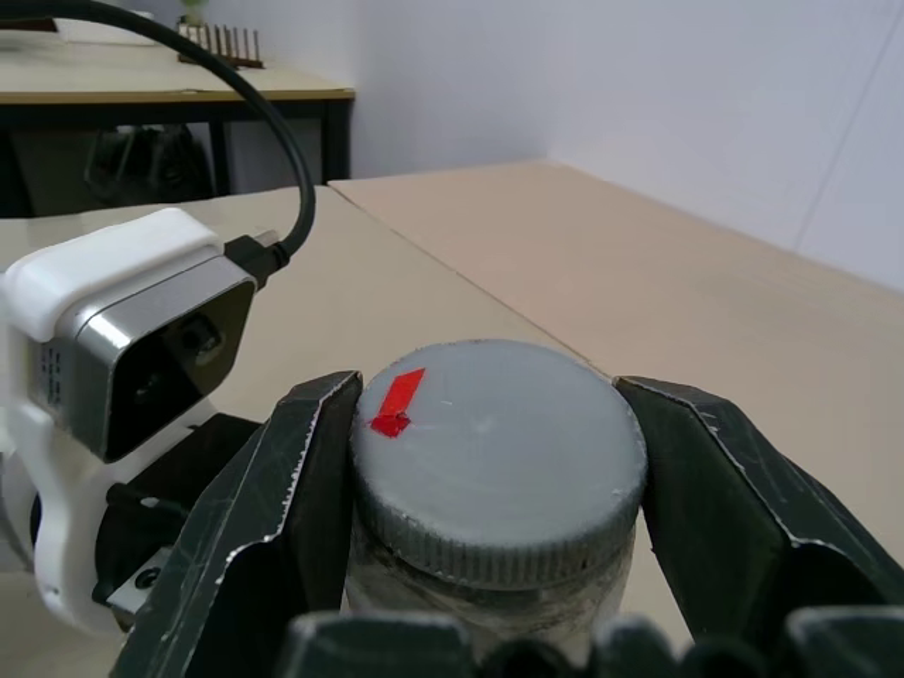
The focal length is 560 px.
[INFO] the grey lid z-depth: 0.08 meters
[INFO] width (the grey lid): 0.04 meters
